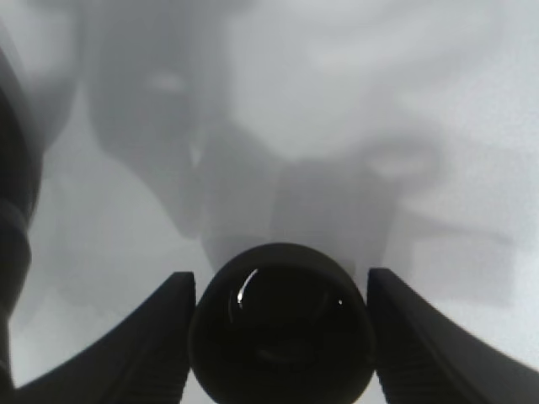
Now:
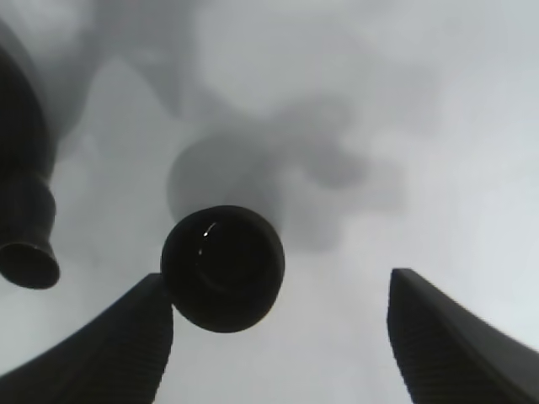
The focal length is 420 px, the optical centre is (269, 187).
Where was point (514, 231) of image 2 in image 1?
out of view
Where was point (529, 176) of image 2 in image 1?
out of view
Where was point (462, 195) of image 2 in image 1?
out of view
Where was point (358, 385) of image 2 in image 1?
out of view
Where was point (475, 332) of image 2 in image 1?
on the gripper
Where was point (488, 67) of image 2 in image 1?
out of view
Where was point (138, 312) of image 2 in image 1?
on the gripper
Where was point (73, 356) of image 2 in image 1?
on the gripper
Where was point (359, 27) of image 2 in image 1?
out of view
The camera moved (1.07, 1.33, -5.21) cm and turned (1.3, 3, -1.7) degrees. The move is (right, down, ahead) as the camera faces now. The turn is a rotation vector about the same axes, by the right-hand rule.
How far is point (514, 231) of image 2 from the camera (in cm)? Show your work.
Match in image 1: out of view, so can't triangulate
Estimated depth ≈ 20.7 cm
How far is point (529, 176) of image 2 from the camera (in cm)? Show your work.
Match in image 1: out of view, so can't triangulate
Estimated depth ≈ 20.3 cm
